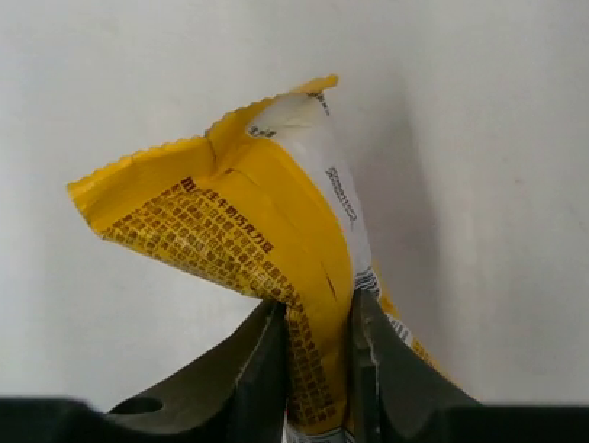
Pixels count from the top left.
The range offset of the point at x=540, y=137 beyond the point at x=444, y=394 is 4 in.
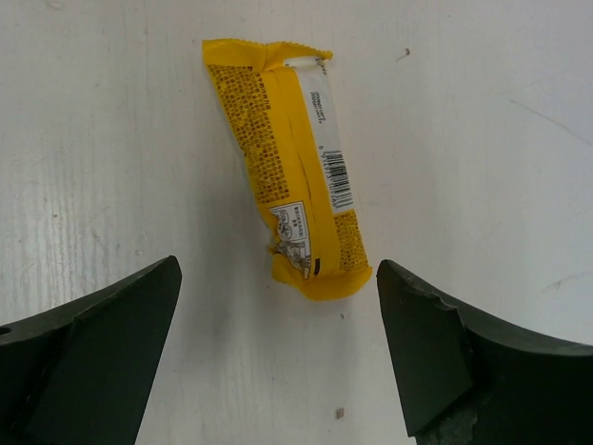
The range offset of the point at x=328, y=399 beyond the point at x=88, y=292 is 1 in.
